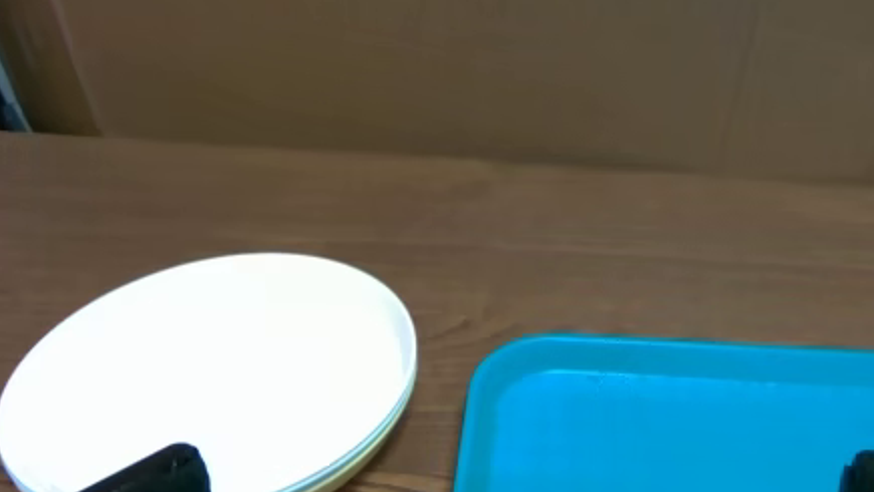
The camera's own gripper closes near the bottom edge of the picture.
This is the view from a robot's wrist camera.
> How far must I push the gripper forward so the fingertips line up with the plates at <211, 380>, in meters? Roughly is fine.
Estimated 0.20 m.
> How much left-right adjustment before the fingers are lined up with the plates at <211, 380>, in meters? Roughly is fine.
Just about 0.16 m to the left.
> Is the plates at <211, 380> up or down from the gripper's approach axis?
Move the gripper down.
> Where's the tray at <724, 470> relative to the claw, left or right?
Right, that's it.
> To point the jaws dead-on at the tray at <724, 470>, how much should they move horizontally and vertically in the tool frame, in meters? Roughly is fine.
Move 0.09 m to the right and 0.16 m down.
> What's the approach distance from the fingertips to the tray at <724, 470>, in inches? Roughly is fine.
6 in along the approach axis.
